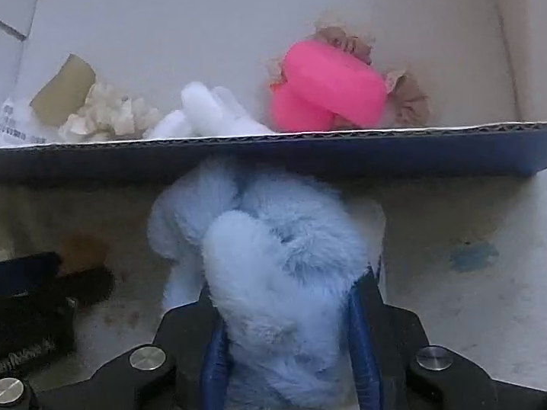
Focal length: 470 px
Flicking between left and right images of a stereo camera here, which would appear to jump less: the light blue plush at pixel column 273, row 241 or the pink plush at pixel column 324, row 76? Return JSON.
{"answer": "the pink plush"}

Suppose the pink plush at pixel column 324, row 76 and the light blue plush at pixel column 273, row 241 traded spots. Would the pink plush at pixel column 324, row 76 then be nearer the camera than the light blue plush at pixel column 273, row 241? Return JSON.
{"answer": "yes"}

